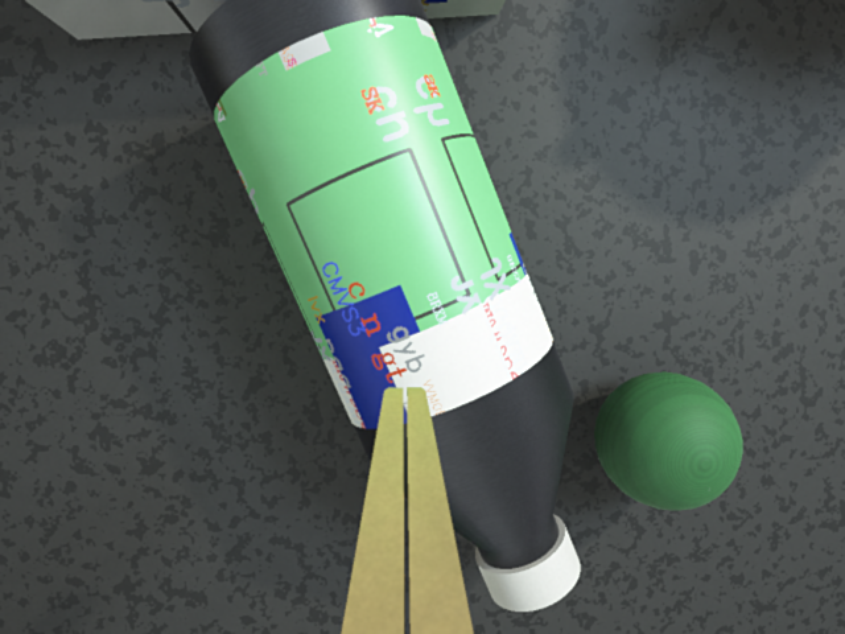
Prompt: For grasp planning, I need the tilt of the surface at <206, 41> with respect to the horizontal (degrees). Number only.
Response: 47

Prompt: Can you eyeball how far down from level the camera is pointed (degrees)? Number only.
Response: 82

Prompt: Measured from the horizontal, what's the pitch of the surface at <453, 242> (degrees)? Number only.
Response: 21

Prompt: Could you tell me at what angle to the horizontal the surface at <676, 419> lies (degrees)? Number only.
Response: 38

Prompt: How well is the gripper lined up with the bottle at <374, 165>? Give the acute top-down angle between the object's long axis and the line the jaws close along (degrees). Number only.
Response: 68

